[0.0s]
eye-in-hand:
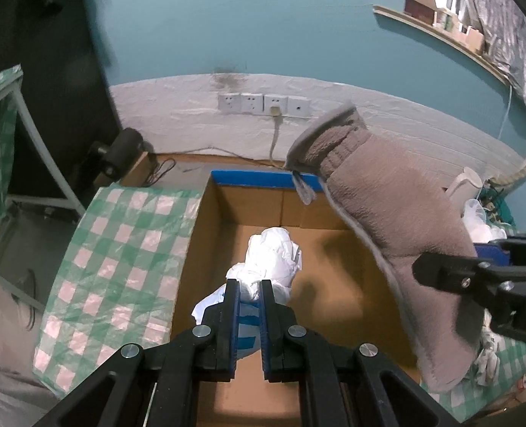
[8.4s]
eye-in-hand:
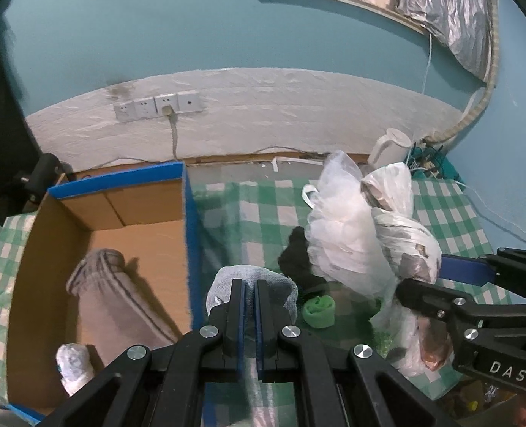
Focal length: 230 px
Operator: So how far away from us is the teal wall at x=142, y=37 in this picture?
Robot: 50.9 centimetres
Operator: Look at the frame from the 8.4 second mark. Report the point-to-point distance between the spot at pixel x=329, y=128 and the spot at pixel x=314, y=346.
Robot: 96.1 centimetres
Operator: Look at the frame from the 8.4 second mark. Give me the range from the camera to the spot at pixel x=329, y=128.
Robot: 90.1 centimetres
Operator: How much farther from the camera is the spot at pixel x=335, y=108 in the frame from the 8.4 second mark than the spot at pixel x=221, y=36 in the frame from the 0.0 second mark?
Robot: 23.3 centimetres
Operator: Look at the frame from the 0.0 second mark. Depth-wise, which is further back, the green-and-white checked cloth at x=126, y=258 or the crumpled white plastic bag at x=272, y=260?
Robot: The green-and-white checked cloth
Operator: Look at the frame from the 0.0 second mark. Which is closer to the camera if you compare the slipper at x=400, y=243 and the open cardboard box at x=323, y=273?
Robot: The slipper
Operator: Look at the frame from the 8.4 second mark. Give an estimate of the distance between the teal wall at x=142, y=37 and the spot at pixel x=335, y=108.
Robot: 74.5 centimetres
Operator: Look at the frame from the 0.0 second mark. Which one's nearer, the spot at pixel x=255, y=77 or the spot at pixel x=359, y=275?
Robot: The spot at pixel x=359, y=275
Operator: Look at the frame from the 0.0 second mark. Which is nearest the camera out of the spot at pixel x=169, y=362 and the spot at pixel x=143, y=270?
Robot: The spot at pixel x=169, y=362
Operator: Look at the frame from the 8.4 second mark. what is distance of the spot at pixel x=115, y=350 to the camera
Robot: 17.7 centimetres
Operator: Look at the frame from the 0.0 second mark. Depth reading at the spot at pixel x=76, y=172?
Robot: 68.6 centimetres
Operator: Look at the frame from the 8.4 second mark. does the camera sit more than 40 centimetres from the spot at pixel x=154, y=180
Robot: No
